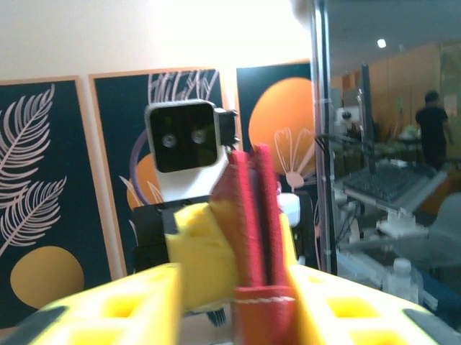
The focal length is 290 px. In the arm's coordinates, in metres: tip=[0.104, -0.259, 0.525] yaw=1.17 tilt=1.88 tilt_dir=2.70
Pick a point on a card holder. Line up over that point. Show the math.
Card holder: pixel (259, 215)
Where the gripper would land: (233, 277)
Offset right in the image ≈ 0.010 m
Offset up in the image ≈ -0.003 m
Image right, in the arm's axes = (cos(yaw), sin(yaw)) = (cos(1.17), sin(1.17)) = (0.390, 0.921)
Image up, in the arm's axes = (-sin(yaw), cos(yaw)) = (-0.921, 0.390)
Move = offset right * image right + offset up * image up = 0.010 * (0.390, 0.921) + (-0.003) * (-0.921, 0.390) = (0.007, 0.008) m
Goal = tip + move = (0.104, -0.259) + (0.007, 0.008) = (0.111, -0.251) m
Distance to move = sqrt(0.007^2 + 0.008^2) = 0.011 m
Lined up before the move (within 0.02 m)? 0.011 < 0.02, so yes
